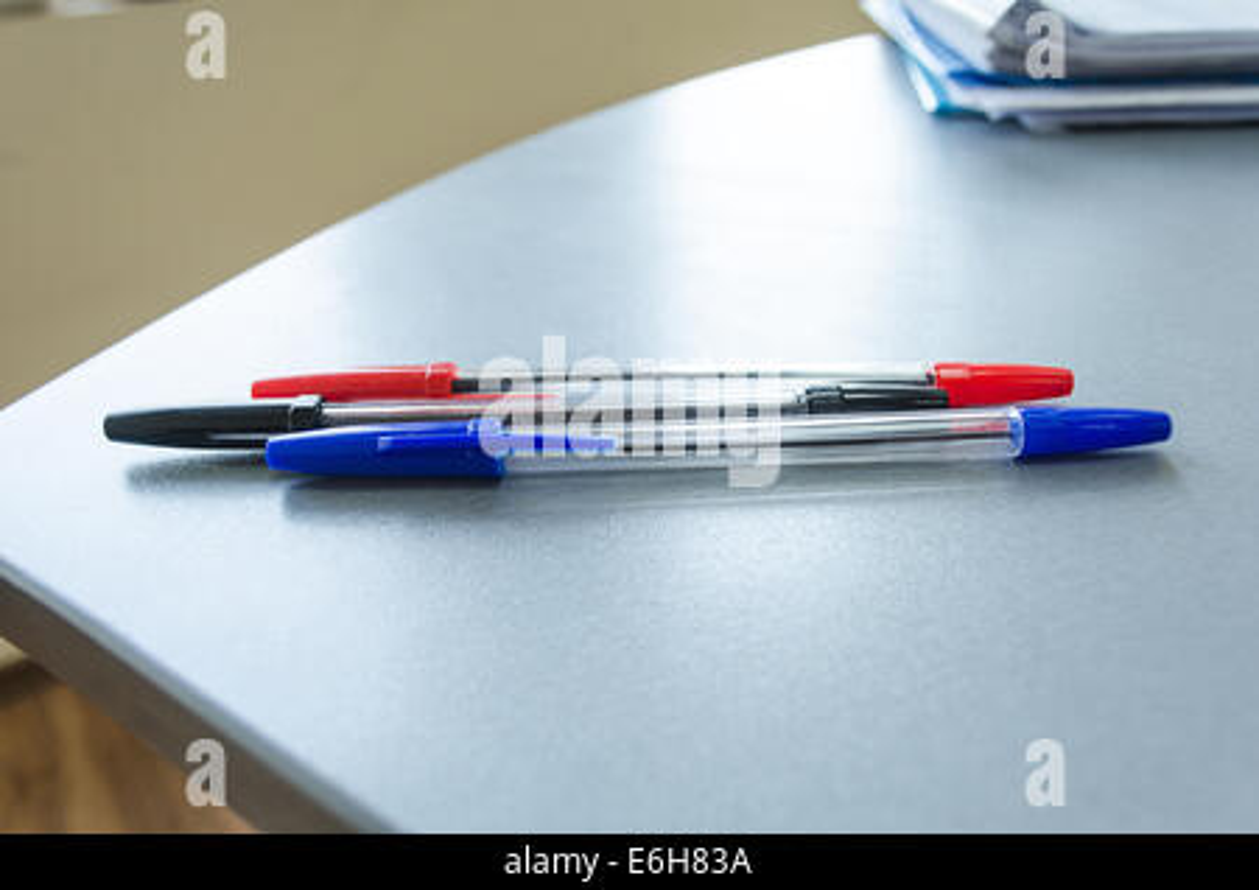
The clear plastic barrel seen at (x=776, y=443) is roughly 0.3 inches across.
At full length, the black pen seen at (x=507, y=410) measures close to 5.7 inches.
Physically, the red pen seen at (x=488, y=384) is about 5.7 inches in length.
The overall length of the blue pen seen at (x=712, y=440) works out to 6.0 inches.
